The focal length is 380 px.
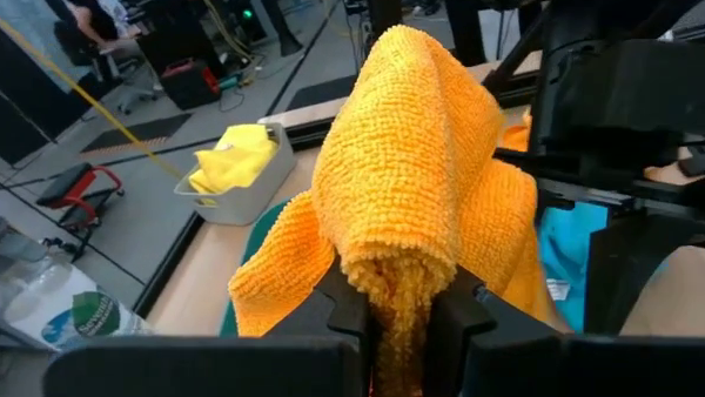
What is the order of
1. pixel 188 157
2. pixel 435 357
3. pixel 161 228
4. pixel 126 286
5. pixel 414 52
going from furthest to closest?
pixel 188 157
pixel 161 228
pixel 126 286
pixel 414 52
pixel 435 357

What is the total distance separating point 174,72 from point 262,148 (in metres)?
3.857

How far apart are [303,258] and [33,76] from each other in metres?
5.951

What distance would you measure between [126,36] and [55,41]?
1.094 m

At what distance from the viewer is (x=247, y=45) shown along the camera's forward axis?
16.365 feet

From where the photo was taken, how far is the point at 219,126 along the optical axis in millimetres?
3495

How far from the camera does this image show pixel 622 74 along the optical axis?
0.147 m

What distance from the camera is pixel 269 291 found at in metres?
0.109

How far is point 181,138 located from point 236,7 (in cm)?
220.9

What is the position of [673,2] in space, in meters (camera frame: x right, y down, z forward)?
(0.142, -0.087, 0.167)

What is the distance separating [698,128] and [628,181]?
0.051m

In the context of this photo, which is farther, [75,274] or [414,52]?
[75,274]

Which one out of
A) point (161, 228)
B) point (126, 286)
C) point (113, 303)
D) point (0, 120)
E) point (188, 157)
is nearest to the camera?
point (113, 303)

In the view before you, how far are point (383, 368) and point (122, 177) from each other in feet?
13.071

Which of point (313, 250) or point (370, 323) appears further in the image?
point (313, 250)

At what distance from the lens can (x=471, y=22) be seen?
1.011 m

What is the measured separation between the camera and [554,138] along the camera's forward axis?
7.64 inches

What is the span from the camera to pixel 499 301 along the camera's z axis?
0.069m

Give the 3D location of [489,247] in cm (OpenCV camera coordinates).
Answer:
(3.9, 1.4, 10.9)

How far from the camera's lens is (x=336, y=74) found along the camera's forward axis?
3445 millimetres

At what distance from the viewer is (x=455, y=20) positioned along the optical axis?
1017mm

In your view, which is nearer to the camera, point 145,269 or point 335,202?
point 335,202

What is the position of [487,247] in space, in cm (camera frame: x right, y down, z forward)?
(3.8, 1.4, 10.9)
